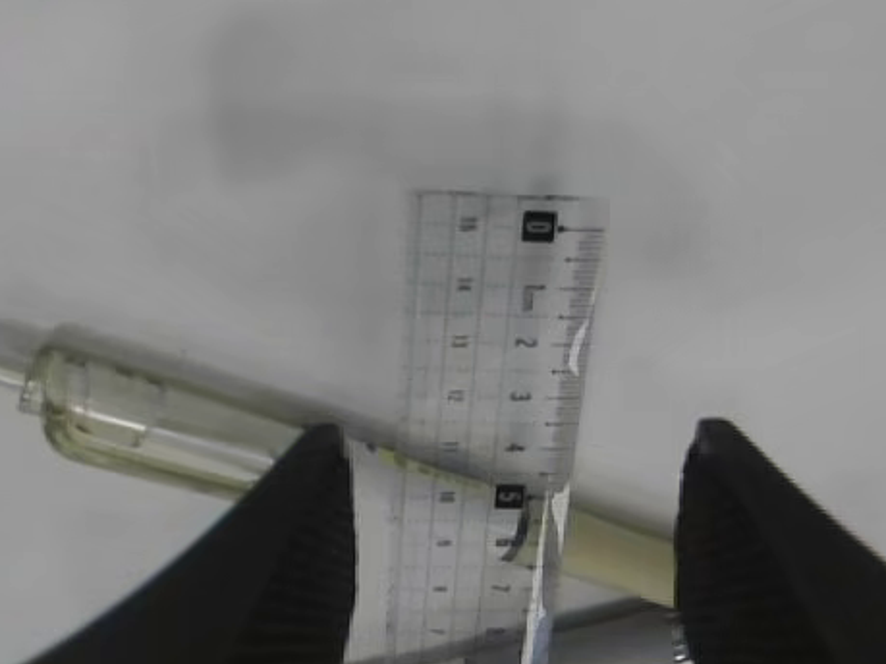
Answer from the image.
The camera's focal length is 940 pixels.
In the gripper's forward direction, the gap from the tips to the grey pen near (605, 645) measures 4 cm.
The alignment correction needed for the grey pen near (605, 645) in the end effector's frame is 2 cm to the right and 7 cm down.
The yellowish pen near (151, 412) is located 7 cm from the end effector's fingertips.
